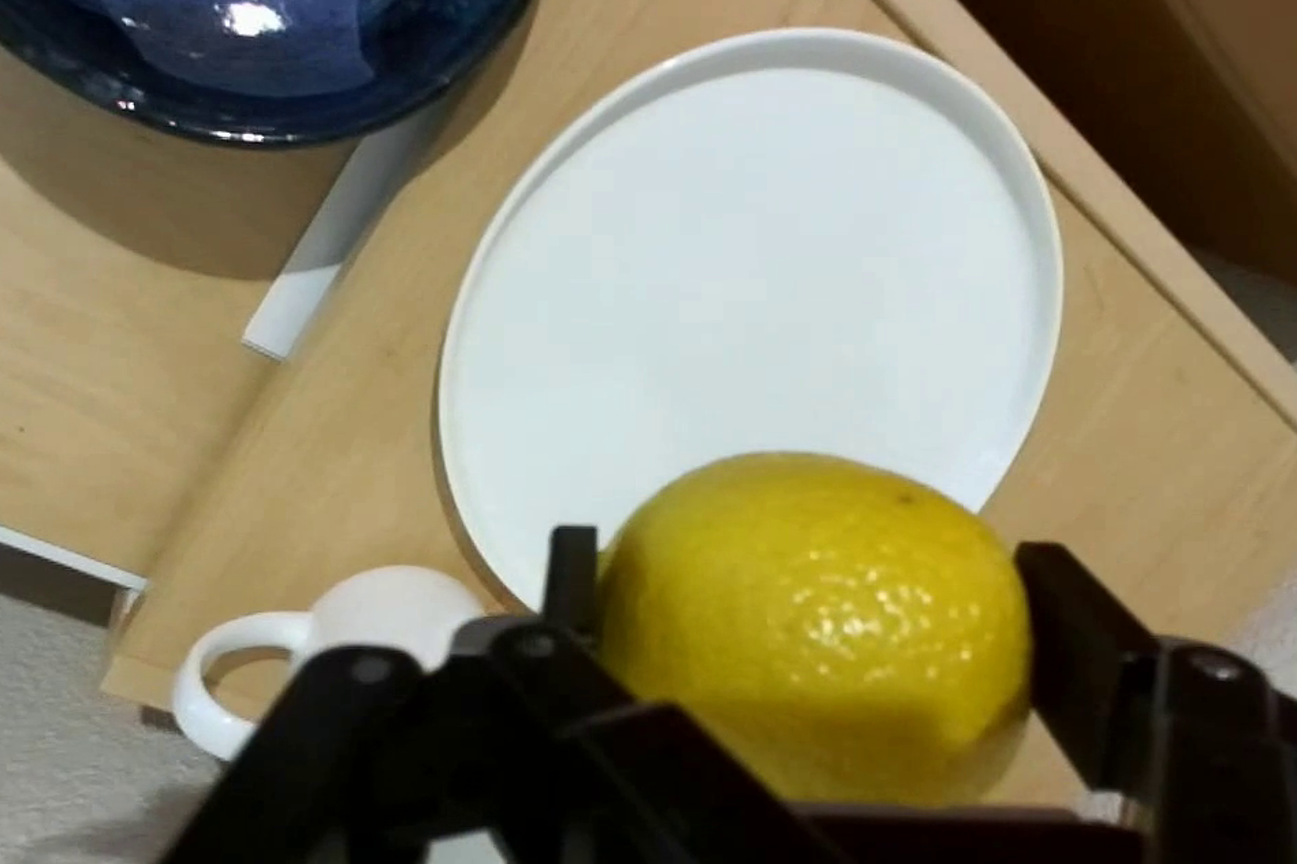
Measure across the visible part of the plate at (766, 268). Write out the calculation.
Actual span ≈ 24.4 cm
Opposite edges: (440, 366), (1056, 228)
Span in the image = √((1056 − 440)² + (366 − 228)²) = 631 px
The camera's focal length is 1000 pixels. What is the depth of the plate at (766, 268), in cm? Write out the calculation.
Distance = focal length × actual span / span in the image = 1000 × 24.4 / 631 = 38.7 cm
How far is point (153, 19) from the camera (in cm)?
30.1
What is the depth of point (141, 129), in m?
0.344
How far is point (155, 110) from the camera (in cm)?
27.8
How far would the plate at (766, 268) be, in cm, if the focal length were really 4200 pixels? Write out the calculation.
Distance = focal length × actual span / span in the image = 4200 × 24.4 / 631 = 162.4 cm
